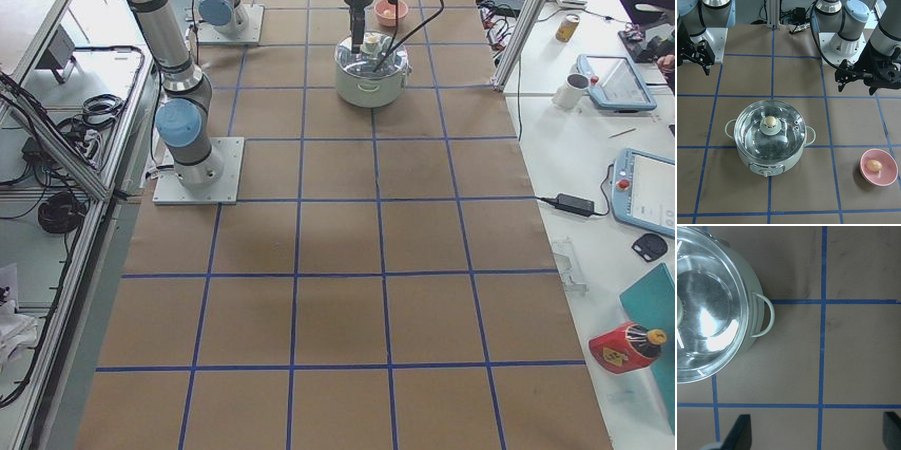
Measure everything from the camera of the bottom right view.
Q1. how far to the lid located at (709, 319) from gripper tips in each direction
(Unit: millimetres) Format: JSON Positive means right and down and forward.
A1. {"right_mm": -189, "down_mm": -70, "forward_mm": 272}

